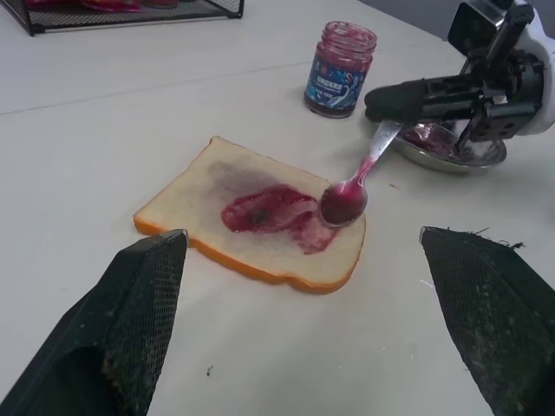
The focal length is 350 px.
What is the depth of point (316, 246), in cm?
21.1
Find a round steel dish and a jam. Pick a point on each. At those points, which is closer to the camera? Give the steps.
Round steel dish: pixel (451, 146), depth ≈ 33.1 cm
Jam: pixel (273, 211), depth ≈ 22.6 cm
Depths: 22.6 < 33.1
Answer: jam
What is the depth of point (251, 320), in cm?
17.9
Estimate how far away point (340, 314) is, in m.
0.191
